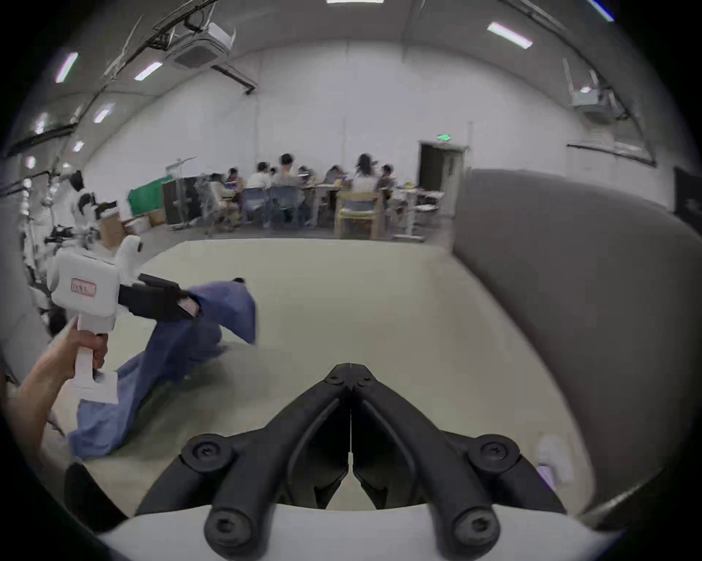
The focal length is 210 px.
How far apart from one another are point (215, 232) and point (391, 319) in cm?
416.4

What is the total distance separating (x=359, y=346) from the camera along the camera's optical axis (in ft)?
1.67

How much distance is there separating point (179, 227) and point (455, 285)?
631.4 cm

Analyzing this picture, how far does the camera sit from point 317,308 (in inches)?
25.30

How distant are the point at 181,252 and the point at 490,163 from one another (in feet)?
24.37

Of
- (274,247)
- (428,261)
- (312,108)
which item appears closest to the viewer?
(428,261)

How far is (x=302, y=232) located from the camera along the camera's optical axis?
3.40 meters

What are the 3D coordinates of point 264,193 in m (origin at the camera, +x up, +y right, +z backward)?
(1.415, -1.401, -3.017)

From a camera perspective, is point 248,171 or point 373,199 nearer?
point 373,199

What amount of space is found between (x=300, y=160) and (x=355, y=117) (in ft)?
6.48

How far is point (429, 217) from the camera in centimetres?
470.0

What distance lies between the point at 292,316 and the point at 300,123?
613.9 centimetres

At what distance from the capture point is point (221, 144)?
4.78m

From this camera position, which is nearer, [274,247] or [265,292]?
[265,292]

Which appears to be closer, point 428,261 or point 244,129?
point 428,261

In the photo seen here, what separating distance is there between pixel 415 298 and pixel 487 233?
0.47 meters

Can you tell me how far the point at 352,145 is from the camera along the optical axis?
4.91 meters

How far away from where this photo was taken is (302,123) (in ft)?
15.16

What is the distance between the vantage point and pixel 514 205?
1.915ft

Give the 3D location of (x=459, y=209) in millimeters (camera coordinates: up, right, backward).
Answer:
(416, 634, -1067)

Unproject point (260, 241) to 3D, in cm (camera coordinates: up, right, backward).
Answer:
(26.1, -59.7, -127.6)

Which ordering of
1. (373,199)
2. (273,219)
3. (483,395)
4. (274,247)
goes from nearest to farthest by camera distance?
(483,395)
(274,247)
(373,199)
(273,219)

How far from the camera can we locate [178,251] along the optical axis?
113.9cm
